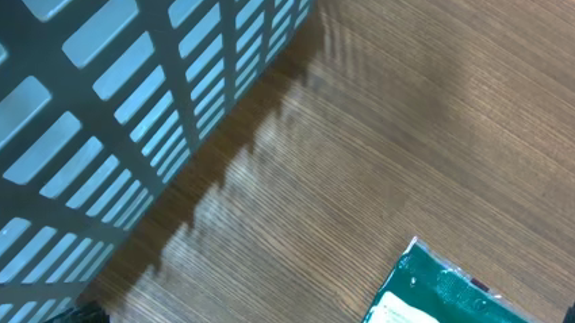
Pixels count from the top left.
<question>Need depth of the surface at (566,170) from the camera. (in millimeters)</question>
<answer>Roughly 346 millimeters.</answer>
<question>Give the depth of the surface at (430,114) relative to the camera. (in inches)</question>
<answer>Roughly 14.2 inches.</answer>
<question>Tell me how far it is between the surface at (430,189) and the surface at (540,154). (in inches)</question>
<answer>Roughly 4.2 inches.</answer>
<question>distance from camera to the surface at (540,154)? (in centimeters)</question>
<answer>Roughly 35.1 centimeters.</answer>
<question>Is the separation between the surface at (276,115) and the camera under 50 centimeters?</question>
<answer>Yep.</answer>
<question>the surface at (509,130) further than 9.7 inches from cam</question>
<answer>Yep.</answer>
